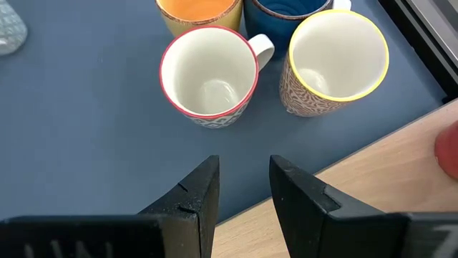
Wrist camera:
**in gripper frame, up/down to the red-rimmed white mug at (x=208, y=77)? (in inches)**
0.6 inches up.

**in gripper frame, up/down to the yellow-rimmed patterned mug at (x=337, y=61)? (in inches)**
1.4 inches up.

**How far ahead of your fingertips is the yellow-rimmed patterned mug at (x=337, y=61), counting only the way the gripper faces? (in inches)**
About 6.6 inches.

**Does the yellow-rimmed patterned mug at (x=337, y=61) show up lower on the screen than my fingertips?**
No.

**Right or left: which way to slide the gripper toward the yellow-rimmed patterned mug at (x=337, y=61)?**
Right.

